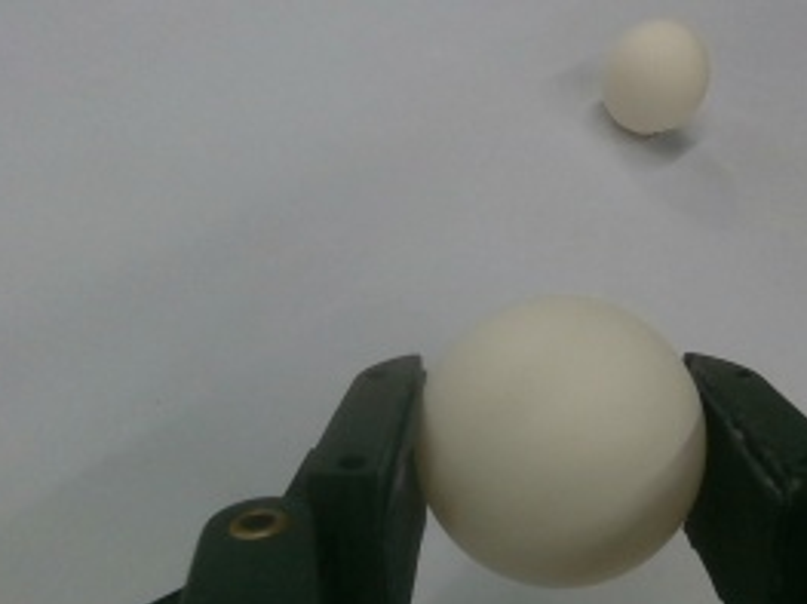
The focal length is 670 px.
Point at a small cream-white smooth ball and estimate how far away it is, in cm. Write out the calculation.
Pixel: (658, 68)
Edges: (606, 76), (707, 76)
Apparent size = 707 − 606 = 101 px
Actual size ≈ 3.6 cm
Distance = focal length × actual size ÷ apparent size = 670 × 3.6 ÷ 101 = 23.9 cm
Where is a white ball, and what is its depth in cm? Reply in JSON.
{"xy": [563, 418], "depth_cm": 7.0}
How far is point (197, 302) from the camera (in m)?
0.187
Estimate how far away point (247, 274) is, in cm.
19.5
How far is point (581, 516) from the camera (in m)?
0.071
